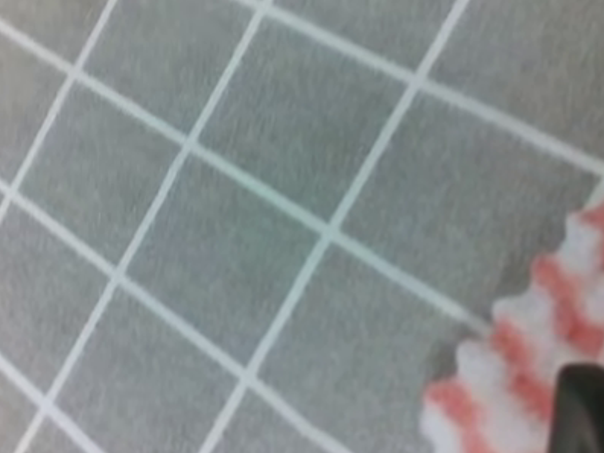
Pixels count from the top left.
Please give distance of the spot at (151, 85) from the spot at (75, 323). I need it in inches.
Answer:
2.6 in
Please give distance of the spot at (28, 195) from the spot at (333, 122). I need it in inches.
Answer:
3.7 in
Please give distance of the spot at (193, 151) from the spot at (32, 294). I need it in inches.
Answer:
2.4 in
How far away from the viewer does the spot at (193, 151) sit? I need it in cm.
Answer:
23.2 cm
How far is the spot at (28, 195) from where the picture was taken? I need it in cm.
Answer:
25.5 cm
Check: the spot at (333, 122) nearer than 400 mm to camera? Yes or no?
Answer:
Yes
